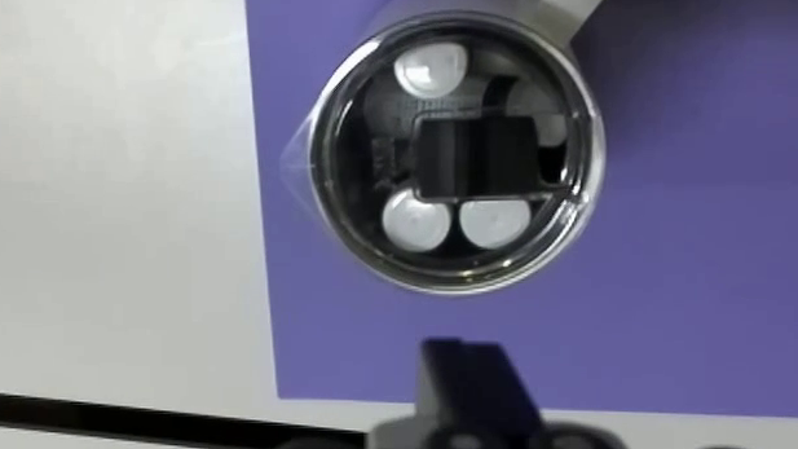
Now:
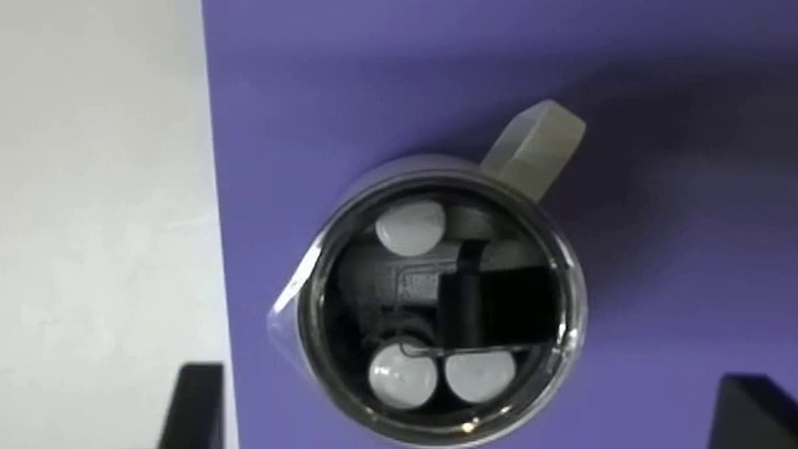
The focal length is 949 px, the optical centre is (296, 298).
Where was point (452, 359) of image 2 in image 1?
[466, 205]
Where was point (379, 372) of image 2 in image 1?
[393, 214]
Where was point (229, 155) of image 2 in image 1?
out of view
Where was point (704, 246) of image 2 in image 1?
[755, 81]
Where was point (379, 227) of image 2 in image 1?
[398, 68]
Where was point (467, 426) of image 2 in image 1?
[477, 272]
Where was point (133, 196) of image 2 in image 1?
[161, 12]
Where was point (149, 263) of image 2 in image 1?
[177, 83]
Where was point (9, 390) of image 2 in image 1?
[45, 204]
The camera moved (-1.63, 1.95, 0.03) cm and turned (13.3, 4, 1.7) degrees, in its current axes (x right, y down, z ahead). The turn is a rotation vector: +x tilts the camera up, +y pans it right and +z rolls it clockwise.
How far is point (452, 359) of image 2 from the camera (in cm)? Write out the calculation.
Match in image 1: (466, 205)
Lens distortion: small
With the camera's turn undone = (466, 205) rotated by (-13.3, -4, -1.7) degrees = (399, 422)
Parallax in y = 422 - 359 = 63 px
Pixels from centre = 422 - 298 = 124 px
Depth = (focal length × move down - pixels from centre × move ahead) / parallax = (949 × 1.95 - 124 × 0.03) / 63 = (1850.55 - 3.72) / 63 = 1846.83 / 63 = 29.3 cm
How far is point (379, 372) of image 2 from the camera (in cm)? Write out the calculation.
Match in image 1: (393, 214)
Lens distortion: small
With the camera's turn undone = (393, 214) rotated by (-13.3, -4, -1.7) degrees = (327, 434)
Parallax in y = 434 - 372 = 62 px
Pixels from centre = 434 - 298 = 136 px
Depth = (focal length × move down - pixels from centre × move ahead) / parallax = (949 × 1.95 - 136 × 0.03) / 62 = (1850.55 - 4.08) / 62 = 1846.47 / 62 = 29.8 cm
